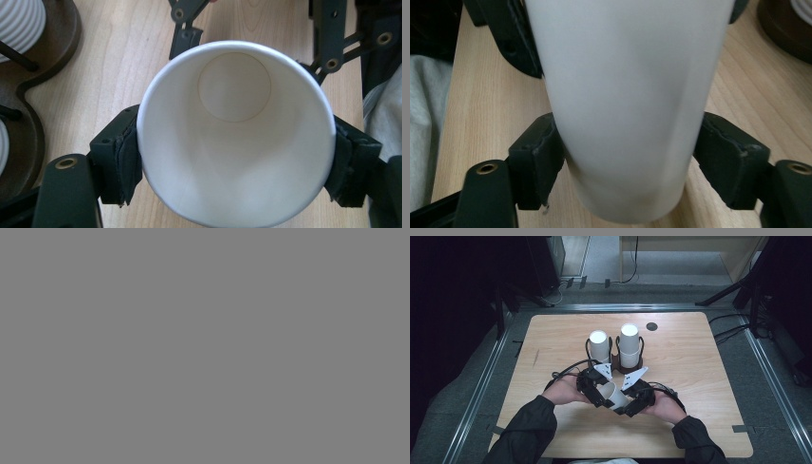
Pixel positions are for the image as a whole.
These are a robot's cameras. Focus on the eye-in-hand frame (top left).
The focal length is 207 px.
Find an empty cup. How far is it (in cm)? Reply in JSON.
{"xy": [234, 143], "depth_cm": 11.9}
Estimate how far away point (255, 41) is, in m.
0.20
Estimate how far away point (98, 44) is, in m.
0.18
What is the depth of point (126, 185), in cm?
7.2
